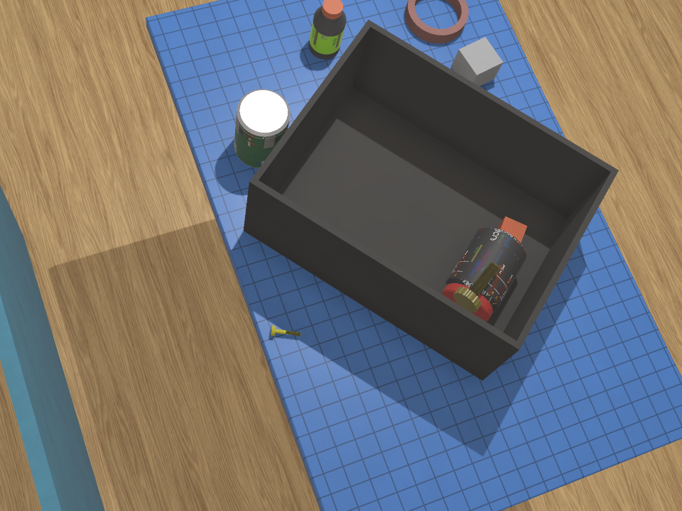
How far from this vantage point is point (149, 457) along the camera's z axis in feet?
6.472

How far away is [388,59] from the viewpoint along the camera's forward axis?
4.553 feet

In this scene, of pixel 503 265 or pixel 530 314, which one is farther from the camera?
pixel 503 265

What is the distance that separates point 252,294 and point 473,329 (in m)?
0.322

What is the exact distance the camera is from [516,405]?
1365 mm

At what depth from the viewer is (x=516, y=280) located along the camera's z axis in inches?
56.23

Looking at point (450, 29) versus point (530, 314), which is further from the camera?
point (450, 29)

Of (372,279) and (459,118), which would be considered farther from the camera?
(459,118)

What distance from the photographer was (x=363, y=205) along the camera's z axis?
4.711ft

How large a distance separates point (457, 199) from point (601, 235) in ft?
0.741

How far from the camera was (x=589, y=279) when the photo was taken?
4.752ft

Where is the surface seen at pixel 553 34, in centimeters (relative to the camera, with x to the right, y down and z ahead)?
(53.6, -55.9, 246.7)

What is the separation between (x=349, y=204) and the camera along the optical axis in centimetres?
143.3

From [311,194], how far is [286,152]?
131mm

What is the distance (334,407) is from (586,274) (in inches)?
17.01

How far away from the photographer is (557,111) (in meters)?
2.390

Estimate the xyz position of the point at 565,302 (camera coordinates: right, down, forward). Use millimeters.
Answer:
(329, 69, 1430)
